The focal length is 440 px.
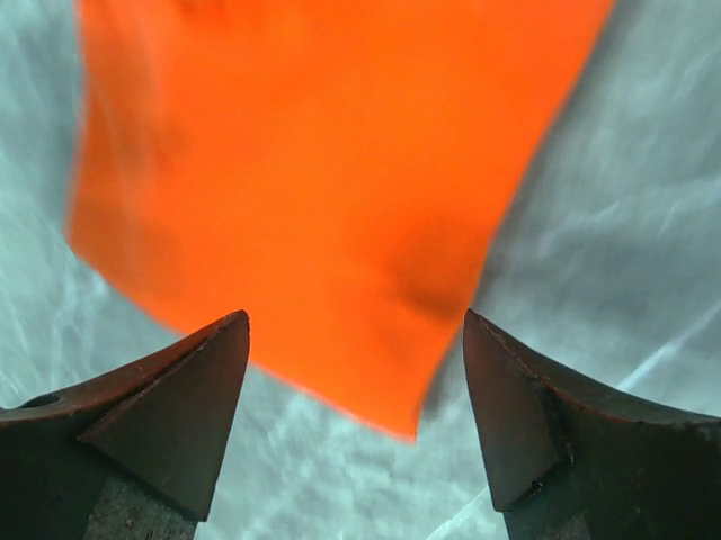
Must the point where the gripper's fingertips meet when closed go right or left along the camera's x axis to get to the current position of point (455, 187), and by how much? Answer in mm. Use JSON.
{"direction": "right", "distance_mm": 36}

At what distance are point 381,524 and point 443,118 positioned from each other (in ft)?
0.747

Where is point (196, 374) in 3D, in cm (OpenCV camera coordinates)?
(-4.1, 2.5, 10.4)

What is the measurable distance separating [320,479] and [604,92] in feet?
0.802

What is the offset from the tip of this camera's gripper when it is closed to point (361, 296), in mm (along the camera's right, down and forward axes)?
(2, -6, 36)

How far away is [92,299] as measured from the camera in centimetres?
29.5

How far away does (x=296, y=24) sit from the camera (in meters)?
0.156

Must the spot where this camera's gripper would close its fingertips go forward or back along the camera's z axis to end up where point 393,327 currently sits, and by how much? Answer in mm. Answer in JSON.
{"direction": "forward", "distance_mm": 37}

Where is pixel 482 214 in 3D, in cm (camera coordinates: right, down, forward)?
(4.1, -2.0, 16.2)

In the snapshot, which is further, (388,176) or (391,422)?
(391,422)

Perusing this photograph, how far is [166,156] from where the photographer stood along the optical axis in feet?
0.647

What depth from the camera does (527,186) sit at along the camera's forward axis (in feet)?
0.532

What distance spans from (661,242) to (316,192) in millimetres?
126

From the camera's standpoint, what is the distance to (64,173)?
26.2 cm

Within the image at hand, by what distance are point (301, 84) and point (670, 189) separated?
0.133 metres

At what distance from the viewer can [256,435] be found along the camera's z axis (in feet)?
0.899

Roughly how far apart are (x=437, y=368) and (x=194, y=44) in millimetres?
170

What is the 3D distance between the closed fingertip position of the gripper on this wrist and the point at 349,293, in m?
0.038

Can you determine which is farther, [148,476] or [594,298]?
[594,298]

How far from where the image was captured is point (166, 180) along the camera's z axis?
0.202m

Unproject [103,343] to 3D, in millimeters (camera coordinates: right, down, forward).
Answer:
(-186, 53, 307)

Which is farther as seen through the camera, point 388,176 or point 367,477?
point 367,477

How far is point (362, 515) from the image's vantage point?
10.24 inches

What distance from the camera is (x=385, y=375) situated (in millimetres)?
195

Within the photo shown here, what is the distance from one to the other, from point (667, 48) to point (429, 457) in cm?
19.6

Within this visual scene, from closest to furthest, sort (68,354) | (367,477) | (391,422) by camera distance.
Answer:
1. (391,422)
2. (367,477)
3. (68,354)

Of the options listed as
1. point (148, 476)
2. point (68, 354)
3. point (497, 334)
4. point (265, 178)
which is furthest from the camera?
point (68, 354)
